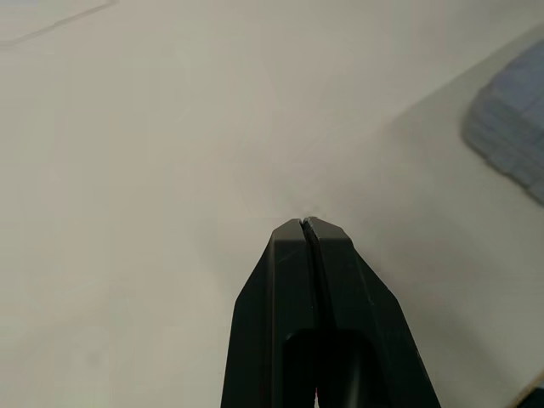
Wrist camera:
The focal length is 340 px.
Looking through the camera, the point at 313,238 is about 7.8 centimetres away.
The estimated depth of the point at 405,143 from the camera is 20.0 centimetres.
Seen from the camera, the case at 513,136 lies at a depth of 17.9 centimetres.
The Euclidean distance from the case at 513,136 to the point at 313,238 measures 16.4 centimetres.
The point at 427,224 has a depth from the camera of 17.6 centimetres.
The range from the camera to the point at 388,307 is 6.3 centimetres.
